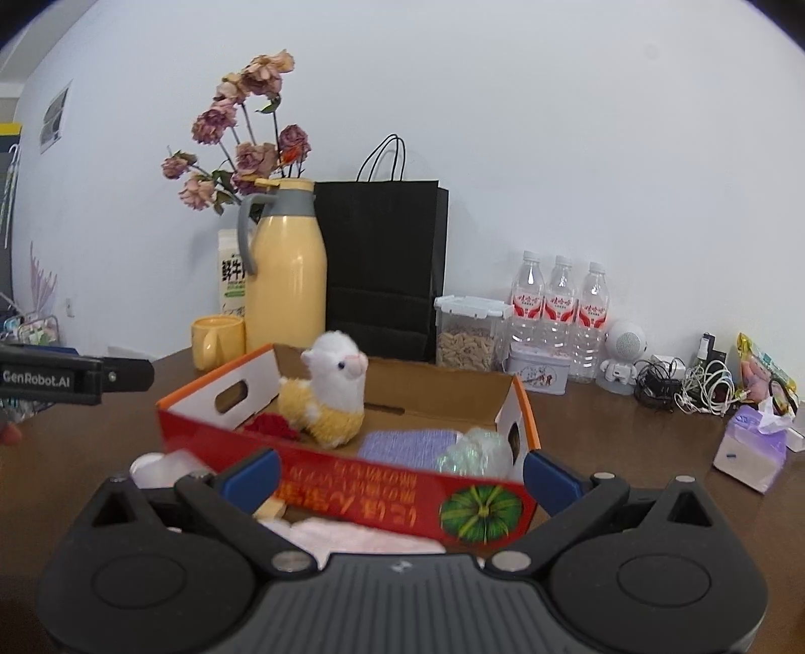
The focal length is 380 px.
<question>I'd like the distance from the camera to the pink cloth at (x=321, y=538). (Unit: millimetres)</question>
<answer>237</answer>
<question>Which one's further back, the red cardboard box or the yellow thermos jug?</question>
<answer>yellow thermos jug</answer>
